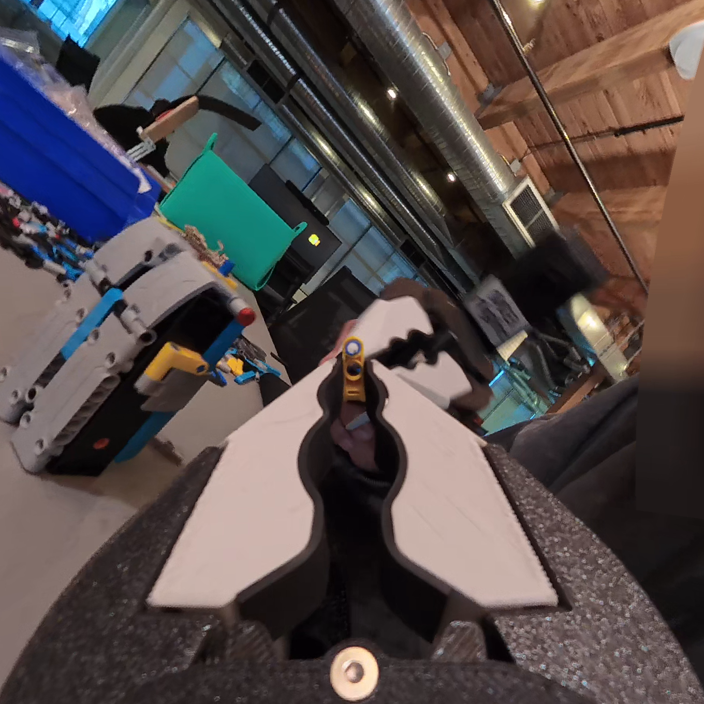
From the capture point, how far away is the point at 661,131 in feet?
10.549

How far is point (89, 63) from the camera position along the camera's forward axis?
2951 mm

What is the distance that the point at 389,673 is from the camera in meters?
0.047

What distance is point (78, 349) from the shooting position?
0.594 feet

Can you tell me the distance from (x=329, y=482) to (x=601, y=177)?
4.618 metres

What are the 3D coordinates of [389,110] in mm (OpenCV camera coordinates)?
(443, -2796, 5344)

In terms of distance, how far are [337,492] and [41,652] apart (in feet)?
1.046

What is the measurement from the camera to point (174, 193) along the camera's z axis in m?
1.441

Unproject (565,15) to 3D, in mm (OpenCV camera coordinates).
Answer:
(1480, -2294, 3197)

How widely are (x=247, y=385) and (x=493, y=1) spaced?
3293 millimetres

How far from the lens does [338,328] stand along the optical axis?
1.659m

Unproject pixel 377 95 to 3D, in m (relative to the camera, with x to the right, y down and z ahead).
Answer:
(0.297, -2.925, 5.284)

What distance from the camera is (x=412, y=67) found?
3517 millimetres

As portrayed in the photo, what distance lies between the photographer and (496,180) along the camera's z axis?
3.881 metres

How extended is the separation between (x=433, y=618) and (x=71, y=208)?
1.926ft

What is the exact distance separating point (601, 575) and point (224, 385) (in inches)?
16.52

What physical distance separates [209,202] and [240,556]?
61.28 inches

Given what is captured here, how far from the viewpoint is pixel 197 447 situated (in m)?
0.295
